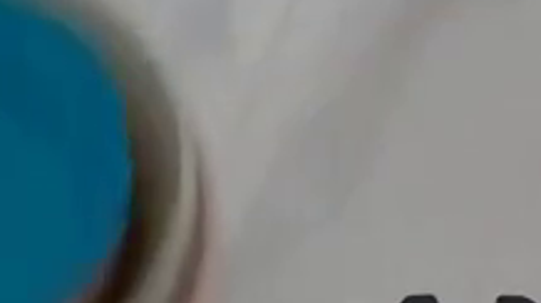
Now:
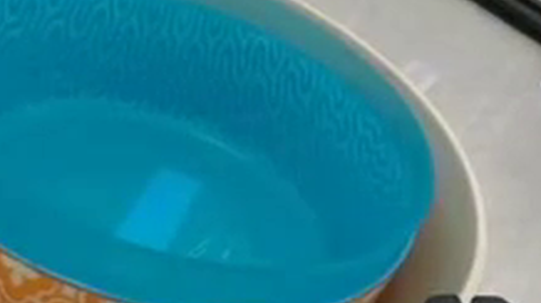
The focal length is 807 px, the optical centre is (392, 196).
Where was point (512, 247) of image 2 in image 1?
[367, 53]
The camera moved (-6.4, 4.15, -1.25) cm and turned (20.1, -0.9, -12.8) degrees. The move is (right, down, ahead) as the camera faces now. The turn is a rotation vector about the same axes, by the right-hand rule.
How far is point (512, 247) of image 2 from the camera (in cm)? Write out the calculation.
Match in image 1: (367, 53)
Lens distortion: small
Without the rotation = (367, 53) rotated by (-20.1, 0.9, 12.8) degrees = (380, 336)
Shift in x = 380 − 512 = -132 px
Pixels from centre = 380 − 392 = -12 px
Depth = (focal length × move right − pixels from centre × move ahead) ÷ shift = (807 × (-6.4) − (-12) × (-1.25)) ÷ (-132) = (-5164.8 − 15) ÷ (-132) = -5179.8 ÷ (-132) = 39.2 cm
